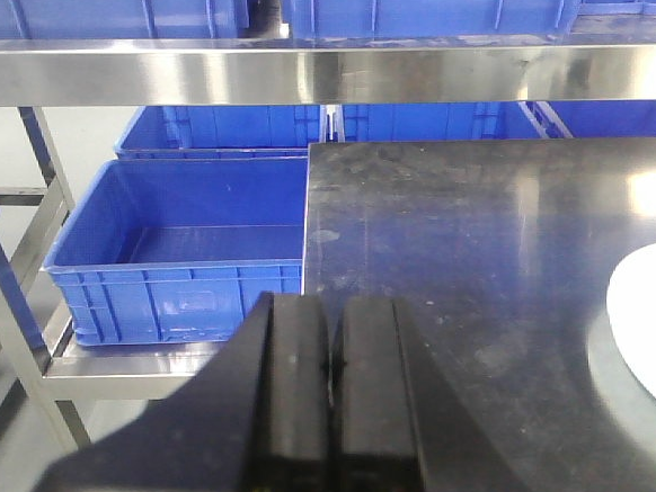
Operator: Find the distance between the surface at (529, 158) and the surface at (596, 61).
1) 11.5 cm 2) 23.1 cm
Robot: 1)
Operator: distance between the surface at (149, 121) and the surface at (251, 377)?
1) 134.2 cm 2) 65.5 cm
Robot: 1)
Operator: From the camera's point of view, is the surface at (251, 377) more than 20 cm away?
1) Yes 2) No
Robot: 2)
Operator: What's the camera depth reading for the surface at (417, 182)?
1) 77.0 cm 2) 54.2 cm 3) 38.1 cm 4) 26.8 cm
Robot: 2)
Operator: By what amount is the surface at (149, 121) deeper than the surface at (529, 158)?
1) 39.2 cm 2) 140.3 cm 3) 74.2 cm 4) 20.7 cm
Robot: 3)
Operator: what is distance between the surface at (43, 90) and the surface at (439, 269)
1) 45.1 cm 2) 96.8 cm 3) 208.0 cm 4) 446.9 cm
Robot: 1)
Operator: Camera-to-surface at (43, 90) range?
1) 30.3 cm 2) 57.8 cm
Robot: 2)
Operator: How far is the surface at (439, 269) from where the picture was taken?
1) 86.6 cm 2) 61.8 cm 3) 31.5 cm 4) 44.1 cm
Robot: 4)
